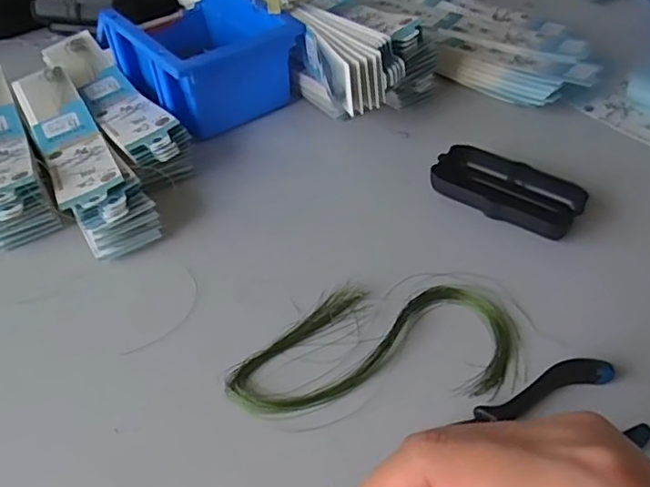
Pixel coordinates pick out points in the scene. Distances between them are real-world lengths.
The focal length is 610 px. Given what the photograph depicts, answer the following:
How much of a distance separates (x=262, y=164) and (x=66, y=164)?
0.495 ft

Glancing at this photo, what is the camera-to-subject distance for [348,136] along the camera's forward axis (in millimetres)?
532

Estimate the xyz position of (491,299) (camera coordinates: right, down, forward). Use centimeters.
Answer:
(11.1, 3.7, 39.9)

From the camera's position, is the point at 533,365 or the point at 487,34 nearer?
the point at 533,365

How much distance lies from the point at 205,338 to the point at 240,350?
0.03m

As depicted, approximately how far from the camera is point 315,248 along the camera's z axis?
43.9 centimetres

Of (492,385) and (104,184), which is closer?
(492,385)

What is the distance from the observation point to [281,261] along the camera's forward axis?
43.1cm

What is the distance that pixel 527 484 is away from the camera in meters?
0.14

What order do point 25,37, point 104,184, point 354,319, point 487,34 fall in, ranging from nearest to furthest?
point 354,319 → point 104,184 → point 487,34 → point 25,37

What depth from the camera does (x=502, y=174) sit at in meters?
0.47

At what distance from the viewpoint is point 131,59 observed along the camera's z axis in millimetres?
542

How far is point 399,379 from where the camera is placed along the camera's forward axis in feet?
1.17

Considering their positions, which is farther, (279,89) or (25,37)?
(25,37)

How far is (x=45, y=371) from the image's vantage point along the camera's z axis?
376 mm

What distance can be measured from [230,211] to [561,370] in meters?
0.26

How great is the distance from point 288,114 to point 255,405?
0.30m

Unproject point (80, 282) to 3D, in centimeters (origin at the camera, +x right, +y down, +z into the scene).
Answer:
(-16.7, 2.7, 42.2)

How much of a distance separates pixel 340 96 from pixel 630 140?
256 millimetres

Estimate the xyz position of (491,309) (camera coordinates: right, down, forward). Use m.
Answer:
(0.109, 0.043, 0.391)

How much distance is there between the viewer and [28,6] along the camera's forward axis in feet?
2.12

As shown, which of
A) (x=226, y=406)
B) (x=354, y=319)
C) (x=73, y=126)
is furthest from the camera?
(x=73, y=126)

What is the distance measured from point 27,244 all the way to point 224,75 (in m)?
0.20
